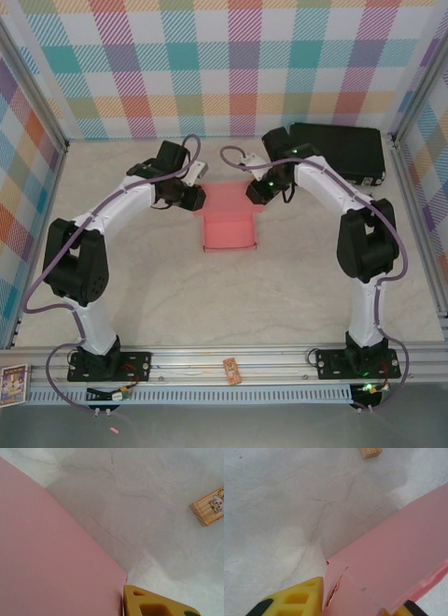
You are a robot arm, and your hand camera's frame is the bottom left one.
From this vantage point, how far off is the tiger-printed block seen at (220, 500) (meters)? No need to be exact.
0.18 m

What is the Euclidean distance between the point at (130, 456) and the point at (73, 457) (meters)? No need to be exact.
0.07 m

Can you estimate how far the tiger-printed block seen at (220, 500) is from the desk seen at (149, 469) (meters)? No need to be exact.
0.08 m

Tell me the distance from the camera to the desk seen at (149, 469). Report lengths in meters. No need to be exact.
0.20 m

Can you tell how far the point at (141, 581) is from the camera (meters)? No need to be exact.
0.20 m

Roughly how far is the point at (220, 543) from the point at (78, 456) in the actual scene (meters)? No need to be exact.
0.20 m

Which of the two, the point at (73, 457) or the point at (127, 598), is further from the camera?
the point at (73, 457)

